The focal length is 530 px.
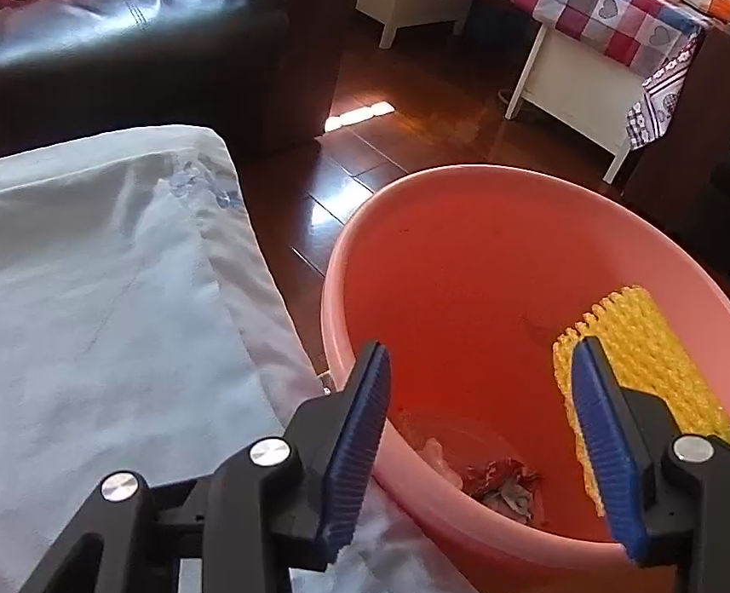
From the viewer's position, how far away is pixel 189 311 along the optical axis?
8.68 inches

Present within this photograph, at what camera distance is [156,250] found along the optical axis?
0.24 meters

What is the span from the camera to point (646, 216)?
3.929 ft

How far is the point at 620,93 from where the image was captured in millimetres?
1160

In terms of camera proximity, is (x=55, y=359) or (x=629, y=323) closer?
(x=629, y=323)

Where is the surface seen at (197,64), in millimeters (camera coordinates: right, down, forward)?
(-294, -364, 777)

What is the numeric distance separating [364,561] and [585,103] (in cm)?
139.1

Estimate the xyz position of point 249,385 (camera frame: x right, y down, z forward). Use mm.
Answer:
(-46, 35, 201)

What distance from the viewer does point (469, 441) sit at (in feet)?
1.28

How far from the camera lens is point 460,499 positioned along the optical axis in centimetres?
15.2

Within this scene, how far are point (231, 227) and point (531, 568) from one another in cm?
20.3

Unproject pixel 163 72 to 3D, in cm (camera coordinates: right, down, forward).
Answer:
(-33.9, -33.6, 74.5)

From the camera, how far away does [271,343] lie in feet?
0.72

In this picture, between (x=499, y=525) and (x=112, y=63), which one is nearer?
(x=499, y=525)

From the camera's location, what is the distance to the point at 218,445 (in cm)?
19.3

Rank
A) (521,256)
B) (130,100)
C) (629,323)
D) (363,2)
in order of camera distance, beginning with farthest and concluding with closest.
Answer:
(363,2), (130,100), (521,256), (629,323)

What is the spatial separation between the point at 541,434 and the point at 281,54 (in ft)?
2.62

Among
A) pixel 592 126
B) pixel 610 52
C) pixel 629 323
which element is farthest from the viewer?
pixel 592 126

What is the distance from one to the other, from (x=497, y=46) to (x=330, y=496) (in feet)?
6.88

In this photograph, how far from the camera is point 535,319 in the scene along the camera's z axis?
350mm

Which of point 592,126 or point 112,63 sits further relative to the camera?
point 592,126

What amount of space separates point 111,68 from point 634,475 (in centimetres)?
82.1

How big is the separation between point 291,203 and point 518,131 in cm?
75.4
